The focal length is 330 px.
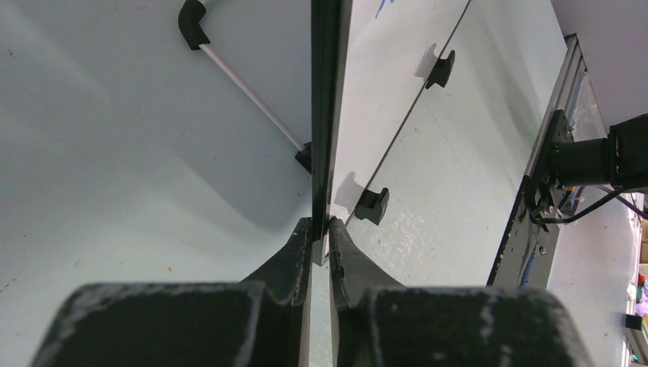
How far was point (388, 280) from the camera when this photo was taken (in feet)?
0.263

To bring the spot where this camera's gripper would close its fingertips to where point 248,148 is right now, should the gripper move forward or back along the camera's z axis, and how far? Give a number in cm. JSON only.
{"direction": "forward", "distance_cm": 4.6}

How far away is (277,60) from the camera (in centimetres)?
21.1

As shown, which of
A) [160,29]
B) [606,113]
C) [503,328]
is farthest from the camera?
[606,113]

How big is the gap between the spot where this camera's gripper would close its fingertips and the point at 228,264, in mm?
68

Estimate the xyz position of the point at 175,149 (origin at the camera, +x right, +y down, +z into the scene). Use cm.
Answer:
(-7.8, -1.8, 17.0)

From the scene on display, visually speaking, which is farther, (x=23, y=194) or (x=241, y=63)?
(x=241, y=63)

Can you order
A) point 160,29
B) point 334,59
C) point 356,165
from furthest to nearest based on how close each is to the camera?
1. point 356,165
2. point 160,29
3. point 334,59

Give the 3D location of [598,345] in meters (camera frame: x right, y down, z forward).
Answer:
(0.481, 0.286, 0.575)

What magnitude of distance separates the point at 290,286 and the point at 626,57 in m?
0.814

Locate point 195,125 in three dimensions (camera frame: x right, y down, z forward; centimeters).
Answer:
(-7.1, -3.2, 17.7)

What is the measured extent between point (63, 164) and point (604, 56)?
83.7 cm

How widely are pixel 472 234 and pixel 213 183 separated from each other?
27.5 centimetres

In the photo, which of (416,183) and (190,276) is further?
(416,183)

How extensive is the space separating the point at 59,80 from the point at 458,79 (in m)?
0.341

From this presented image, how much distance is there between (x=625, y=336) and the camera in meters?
0.686

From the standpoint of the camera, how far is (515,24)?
46.2 centimetres

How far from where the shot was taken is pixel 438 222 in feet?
1.011

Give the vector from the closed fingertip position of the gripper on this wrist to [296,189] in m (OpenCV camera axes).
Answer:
(-0.018, -0.015, 0.065)

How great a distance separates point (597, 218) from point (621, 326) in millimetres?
247

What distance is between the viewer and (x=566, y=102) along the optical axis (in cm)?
57.2

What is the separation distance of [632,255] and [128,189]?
41.78 inches

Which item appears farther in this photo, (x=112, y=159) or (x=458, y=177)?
(x=458, y=177)

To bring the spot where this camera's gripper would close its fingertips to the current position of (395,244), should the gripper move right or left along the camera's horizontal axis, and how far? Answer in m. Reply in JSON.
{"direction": "right", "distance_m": 0.058}

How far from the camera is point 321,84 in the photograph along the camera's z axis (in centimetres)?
7.1

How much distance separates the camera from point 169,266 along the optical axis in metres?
0.164

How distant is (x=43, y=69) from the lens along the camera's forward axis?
139 millimetres
